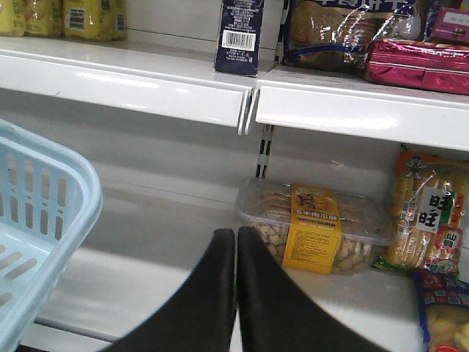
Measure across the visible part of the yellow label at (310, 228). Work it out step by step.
Actual span ~ 7.2 cm
Endpoints: (290, 226), (342, 233)
Apparent span = sqrt((342 - 290)**2 + (233 - 226)**2) = 52 px
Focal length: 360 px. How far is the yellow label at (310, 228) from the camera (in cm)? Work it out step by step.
Distance from the camera = focal length * actual span / apparent span = 360 * 7.2 / 52 = 49.8 cm
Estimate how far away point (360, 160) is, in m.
0.643
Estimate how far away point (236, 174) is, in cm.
69.5
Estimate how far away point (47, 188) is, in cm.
36.8
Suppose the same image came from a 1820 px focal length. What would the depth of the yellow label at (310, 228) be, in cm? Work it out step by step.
Distance from the camera = focal length * actual span / apparent span = 1820 * 7.2 / 52 = 252.0 cm
